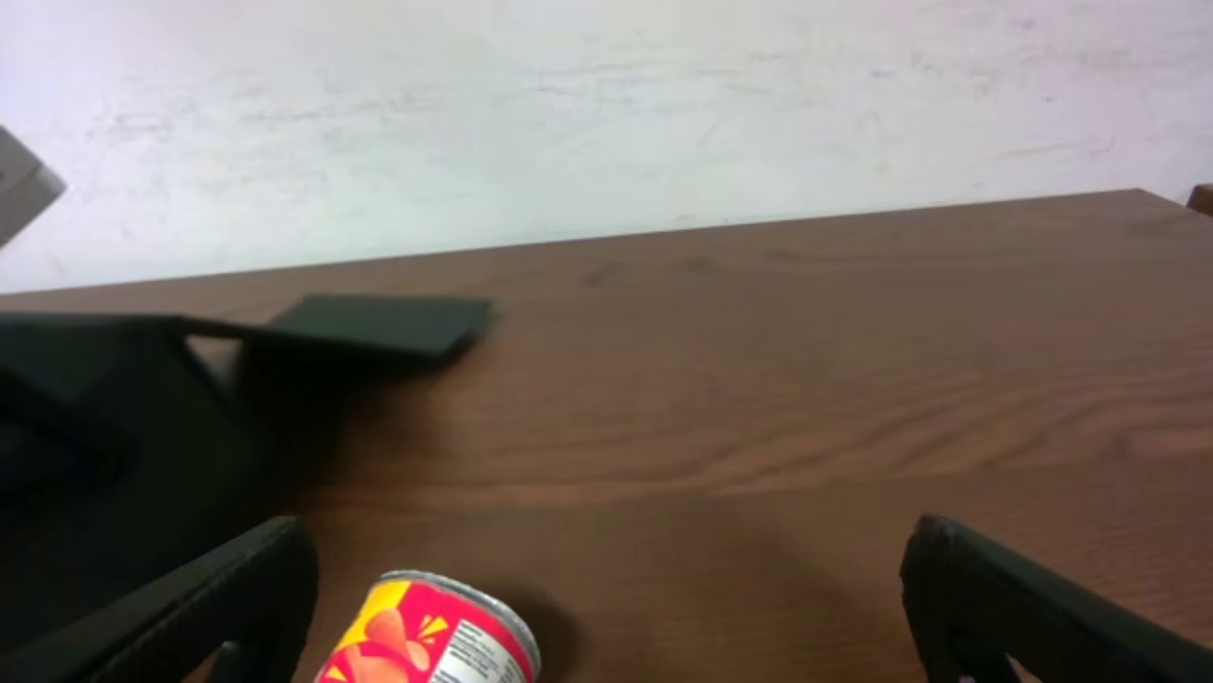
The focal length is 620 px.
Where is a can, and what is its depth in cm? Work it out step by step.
Location: (436, 632)
Endpoints: (349, 627), (527, 627)
Size in the image = 527 − 349 = 178 px
Real size ≈ 5.8 cm
Depth = focal length × real size ÷ size in the image = 620 × 5.8 ÷ 178 = 20.2 cm
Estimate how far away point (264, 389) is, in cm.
43.2
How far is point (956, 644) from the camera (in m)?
0.082
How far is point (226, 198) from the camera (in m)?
0.589
